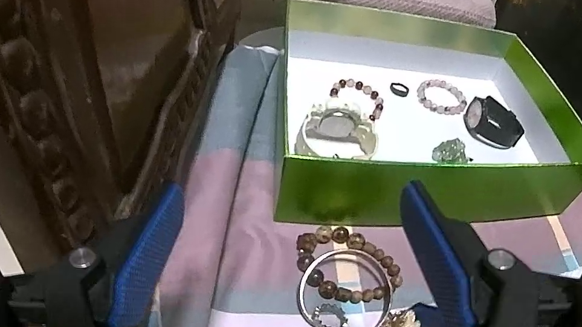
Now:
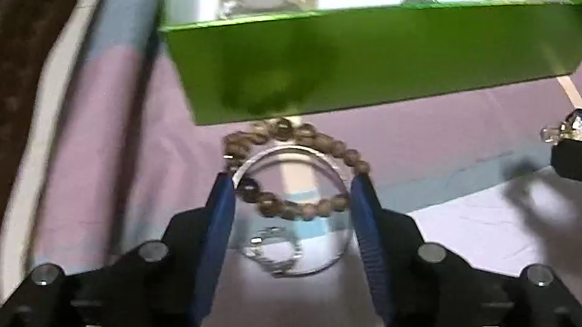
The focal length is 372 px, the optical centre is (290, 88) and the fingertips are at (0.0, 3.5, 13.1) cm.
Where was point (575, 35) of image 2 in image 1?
[566, 185]
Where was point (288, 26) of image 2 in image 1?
[355, 166]
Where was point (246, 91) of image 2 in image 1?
[317, 203]
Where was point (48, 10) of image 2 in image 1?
[188, 113]
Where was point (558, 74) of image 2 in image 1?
[548, 214]
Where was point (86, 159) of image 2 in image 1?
[202, 239]
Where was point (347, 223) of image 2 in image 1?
[382, 308]
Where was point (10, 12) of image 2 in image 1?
[171, 113]
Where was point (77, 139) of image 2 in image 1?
[194, 220]
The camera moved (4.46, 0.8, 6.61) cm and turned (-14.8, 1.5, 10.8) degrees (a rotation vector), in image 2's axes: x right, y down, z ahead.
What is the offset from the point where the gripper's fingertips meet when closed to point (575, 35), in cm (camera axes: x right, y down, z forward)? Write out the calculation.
Match in image 1: (566, 185)
Lens distortion: too large to triangulate
Depth by eye ≈ 18.5 cm
Right of the camera ≈ 18.3 cm
Down from the camera ≈ -3.4 cm
From the fingertips = (right, down, depth) − fingertips = (18.3, -3.4, 18.5) − (0.0, 3.5, 13.1) = (18.3, -6.9, 5.4) cm
If I closed now, would that point be between the fingertips? no
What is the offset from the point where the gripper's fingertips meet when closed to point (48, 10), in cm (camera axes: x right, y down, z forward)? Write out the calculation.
Match in image 1: (188, 113)
Lens distortion: too large to triangulate
Depth by eye ≈ 14.0 cm
Right of the camera ≈ -11.0 cm
Down from the camera ≈ -3.5 cm
From the fingertips = (right, down, depth) − fingertips = (-11.0, -3.5, 14.0) − (0.0, 3.5, 13.1) = (-11.0, -7.0, 0.9) cm
If I closed now, would that point be between the fingertips? no
